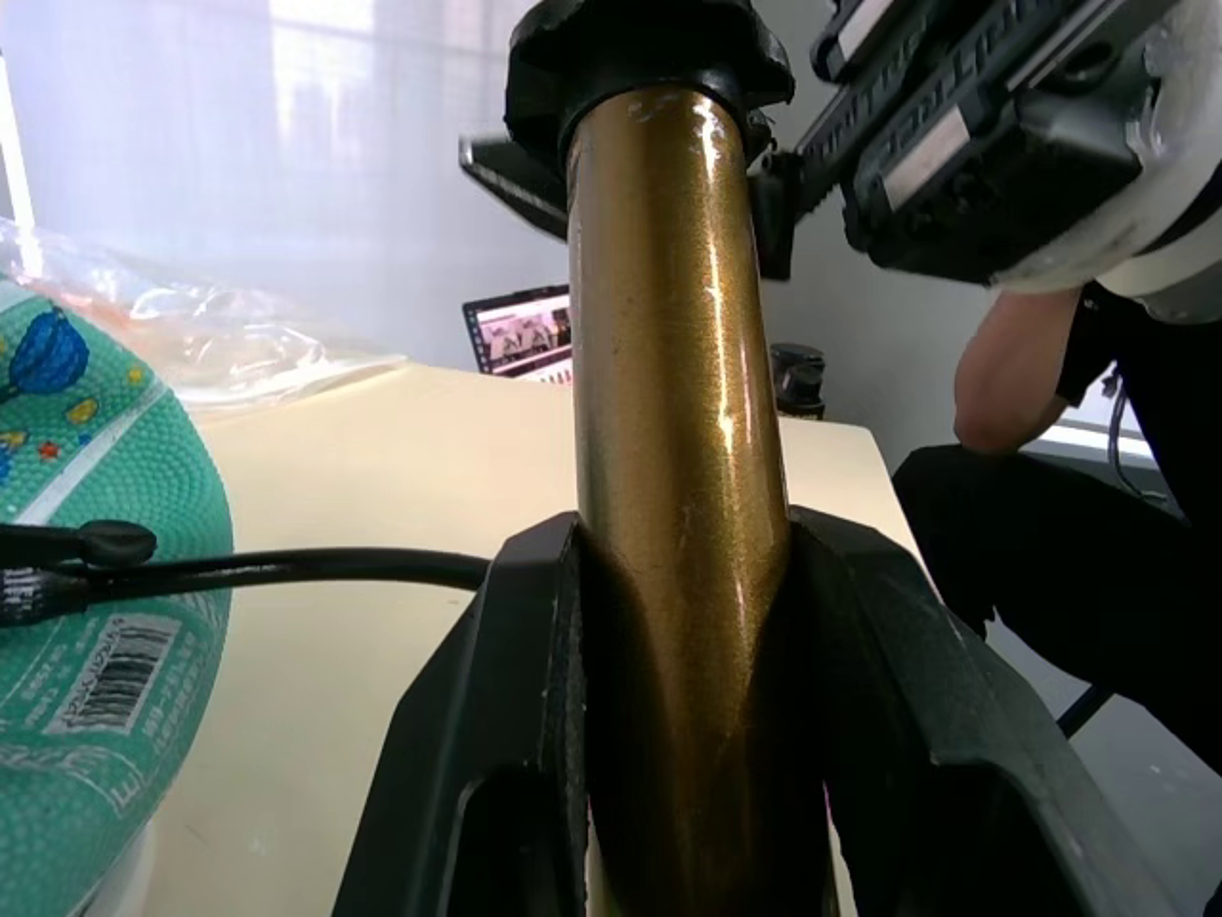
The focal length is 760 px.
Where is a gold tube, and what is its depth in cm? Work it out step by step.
Location: (680, 482)
Edges: (581, 505), (783, 498)
Size in the image = √((783 − 581)² + (505 − 498)²) = 202 px
True size ≈ 2.3 cm
Depth = focal length × true size / size in the image = 760 × 2.3 / 202 = 8.7 cm
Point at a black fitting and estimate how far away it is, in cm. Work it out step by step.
Location: (579, 52)
Edges: (508, 86), (793, 86)
Size in the image = 793 − 508 = 285 px
True size ≈ 4.1 cm
Depth = focal length × true size / size in the image = 760 × 4.1 / 285 = 10.9 cm
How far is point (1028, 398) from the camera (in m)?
0.771
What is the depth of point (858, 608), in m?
0.067
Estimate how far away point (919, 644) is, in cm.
6.3
